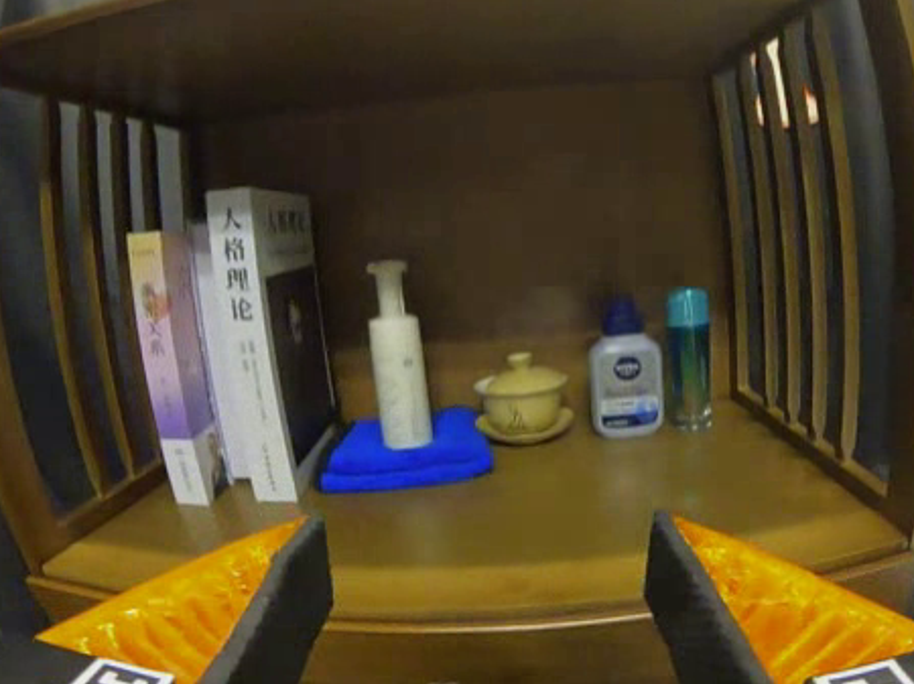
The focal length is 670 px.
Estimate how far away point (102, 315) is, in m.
0.44
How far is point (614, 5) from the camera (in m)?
0.40
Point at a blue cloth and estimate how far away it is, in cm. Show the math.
Position in the image: (368, 467)
Endpoints: (326, 463), (485, 439)
Size in the image = sqrt((485 - 326)^2 + (463 - 439)^2) = 161 px
True size ≈ 12.5 cm
Depth = focal length * true size / size in the image = 670 * 12.5 / 161 = 52.0 cm
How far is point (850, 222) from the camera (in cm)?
38.3
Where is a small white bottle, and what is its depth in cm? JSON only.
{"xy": [620, 356], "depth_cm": 54.2}
